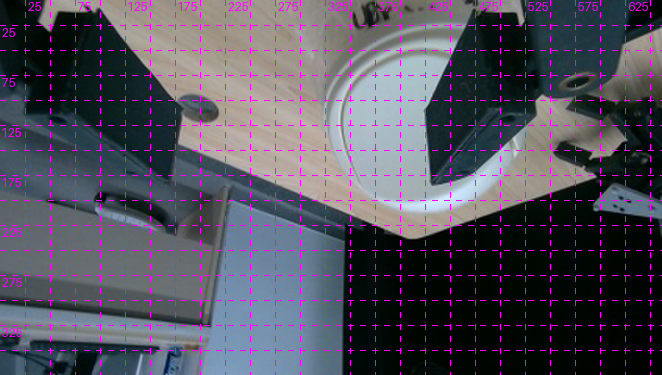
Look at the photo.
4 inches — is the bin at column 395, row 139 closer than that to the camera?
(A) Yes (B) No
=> B
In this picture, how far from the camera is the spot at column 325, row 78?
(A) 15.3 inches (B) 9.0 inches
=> B
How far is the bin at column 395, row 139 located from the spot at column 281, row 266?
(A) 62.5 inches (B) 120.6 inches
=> A
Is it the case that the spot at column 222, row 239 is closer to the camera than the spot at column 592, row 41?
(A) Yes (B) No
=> B
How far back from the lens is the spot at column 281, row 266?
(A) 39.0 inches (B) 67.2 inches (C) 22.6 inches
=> B
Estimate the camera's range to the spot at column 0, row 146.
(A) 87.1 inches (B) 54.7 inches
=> B
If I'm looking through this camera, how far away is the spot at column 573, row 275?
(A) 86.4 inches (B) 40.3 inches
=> B
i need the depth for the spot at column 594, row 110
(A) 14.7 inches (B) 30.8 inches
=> A
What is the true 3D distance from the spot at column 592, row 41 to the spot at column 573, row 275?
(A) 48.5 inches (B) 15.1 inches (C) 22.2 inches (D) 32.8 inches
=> A
